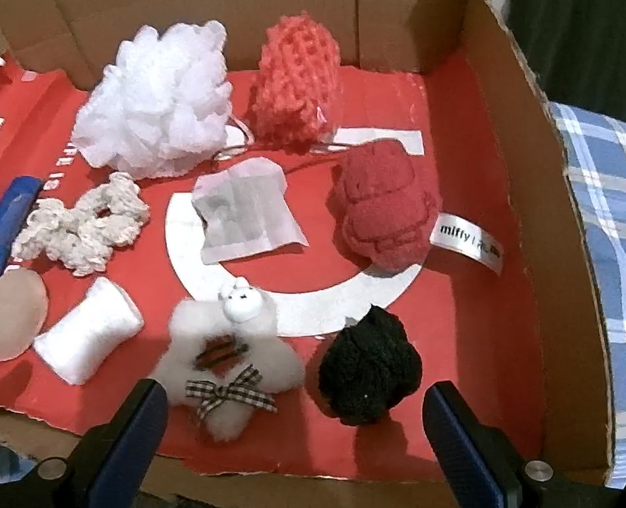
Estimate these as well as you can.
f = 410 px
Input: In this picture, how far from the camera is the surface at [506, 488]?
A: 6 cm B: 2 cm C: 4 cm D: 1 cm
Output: A
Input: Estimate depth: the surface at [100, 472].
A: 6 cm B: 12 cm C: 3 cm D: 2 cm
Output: A
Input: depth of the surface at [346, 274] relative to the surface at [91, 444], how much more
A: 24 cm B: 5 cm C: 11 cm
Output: C
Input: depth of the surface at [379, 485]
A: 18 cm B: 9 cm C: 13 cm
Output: C
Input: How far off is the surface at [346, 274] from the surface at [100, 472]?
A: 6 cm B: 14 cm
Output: B
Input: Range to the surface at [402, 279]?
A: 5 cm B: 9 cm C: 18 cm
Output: C
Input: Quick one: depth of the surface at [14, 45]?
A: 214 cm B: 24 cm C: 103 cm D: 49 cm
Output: B
